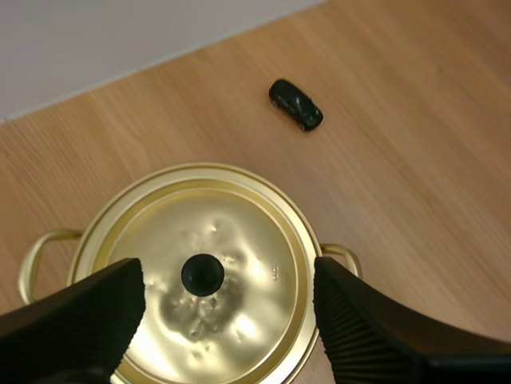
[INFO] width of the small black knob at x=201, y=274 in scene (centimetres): 2.6
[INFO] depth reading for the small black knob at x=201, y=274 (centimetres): 18.6
